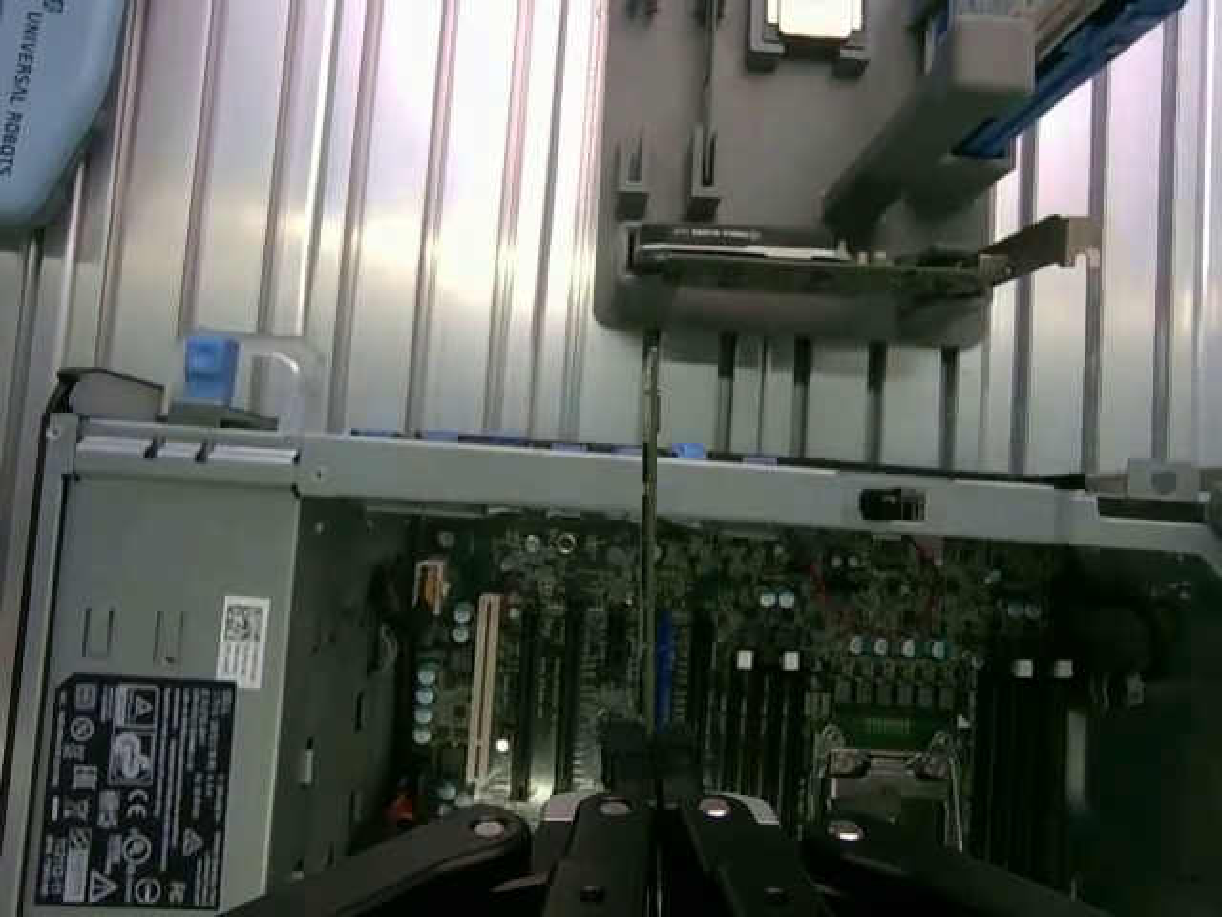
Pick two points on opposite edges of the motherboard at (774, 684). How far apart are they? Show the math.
Real size ≈ 31.4 cm
Edge pixels: (403, 659), (1043, 703)
Size in pixels = √((1043 - 403)² + (703 - 659)²) = 642 px
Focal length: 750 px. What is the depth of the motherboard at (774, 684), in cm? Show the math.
Depth = focal length · real size / size in pixels = 750 · 31.4 / 642 = 36.7 cm
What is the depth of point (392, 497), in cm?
21.4
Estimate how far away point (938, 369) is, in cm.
39.9
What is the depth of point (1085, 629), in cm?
36.4
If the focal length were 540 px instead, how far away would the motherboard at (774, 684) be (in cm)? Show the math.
Depth = focal length · real size / size in pixels = 540 · 31.4 / 642 = 26.4 cm
